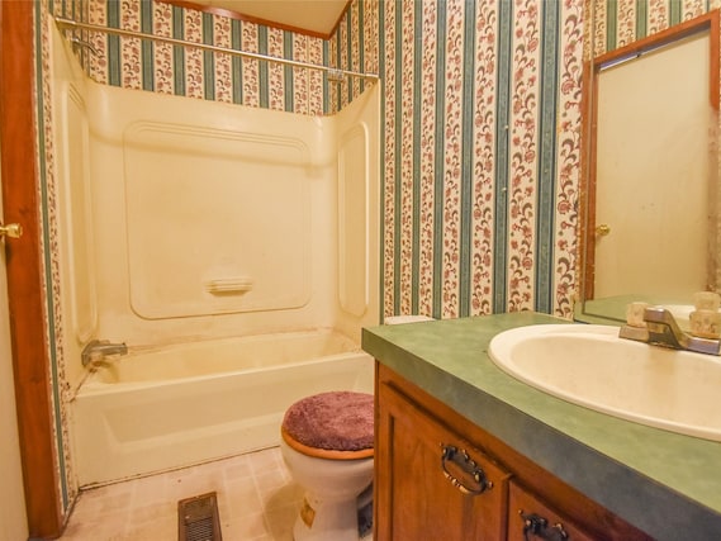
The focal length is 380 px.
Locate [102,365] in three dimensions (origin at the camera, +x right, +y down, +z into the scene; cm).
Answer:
(-126, 46, 185)

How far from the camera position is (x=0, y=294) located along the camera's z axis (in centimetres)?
108

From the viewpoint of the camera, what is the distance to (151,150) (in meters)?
2.21

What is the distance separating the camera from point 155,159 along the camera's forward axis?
2216 mm

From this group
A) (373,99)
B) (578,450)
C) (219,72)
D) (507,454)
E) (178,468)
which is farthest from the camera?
(219,72)

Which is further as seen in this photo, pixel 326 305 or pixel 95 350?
pixel 326 305

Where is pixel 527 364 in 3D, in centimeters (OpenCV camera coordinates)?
(33, 18, 74)

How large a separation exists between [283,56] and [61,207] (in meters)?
1.72

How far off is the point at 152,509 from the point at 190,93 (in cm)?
219

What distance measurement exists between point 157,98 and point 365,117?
123 centimetres

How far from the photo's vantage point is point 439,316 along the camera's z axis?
1506 millimetres

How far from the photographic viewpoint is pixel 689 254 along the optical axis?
2.54 feet

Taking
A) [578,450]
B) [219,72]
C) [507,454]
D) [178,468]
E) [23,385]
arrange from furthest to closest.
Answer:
[219,72], [178,468], [23,385], [507,454], [578,450]

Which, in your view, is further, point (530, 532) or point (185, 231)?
point (185, 231)

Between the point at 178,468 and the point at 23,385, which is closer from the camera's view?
the point at 23,385

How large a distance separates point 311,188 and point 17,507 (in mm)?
2054

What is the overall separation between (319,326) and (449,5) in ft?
6.44

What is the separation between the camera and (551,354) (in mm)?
777

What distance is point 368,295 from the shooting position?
2117 millimetres

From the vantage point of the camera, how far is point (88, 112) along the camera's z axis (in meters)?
2.02

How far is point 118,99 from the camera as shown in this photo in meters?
2.12

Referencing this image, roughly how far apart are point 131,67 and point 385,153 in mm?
1593

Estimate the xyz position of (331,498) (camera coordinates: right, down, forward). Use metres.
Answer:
(-0.09, 0.71, 1.18)
